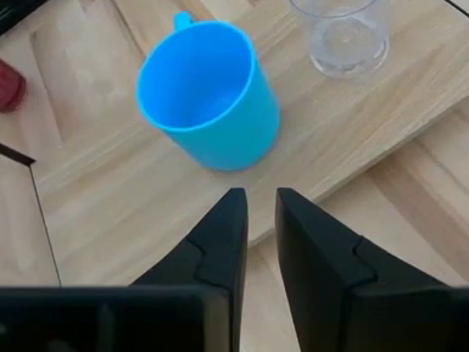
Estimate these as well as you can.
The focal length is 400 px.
**how much further does the gripper need to advance to be level with the blue mug
Report lengths in inches. Digits only.**
9.3

**do i go right to grab the blue mug?**
No.

